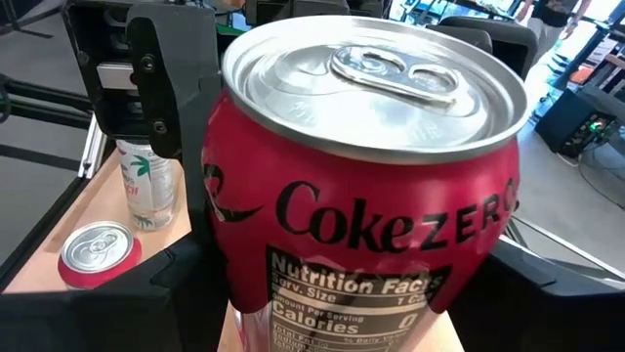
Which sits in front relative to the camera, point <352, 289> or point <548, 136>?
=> Point <352, 289>
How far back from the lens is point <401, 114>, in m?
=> Approx. 0.06 metres
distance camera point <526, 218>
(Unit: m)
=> Approx. 2.17 metres
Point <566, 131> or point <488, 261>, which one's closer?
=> Point <488, 261>
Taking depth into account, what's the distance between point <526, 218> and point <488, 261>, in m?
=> Approx. 2.57 metres
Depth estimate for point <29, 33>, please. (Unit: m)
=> Approx. 2.22 metres
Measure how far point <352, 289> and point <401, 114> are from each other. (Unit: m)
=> Approx. 0.04 metres
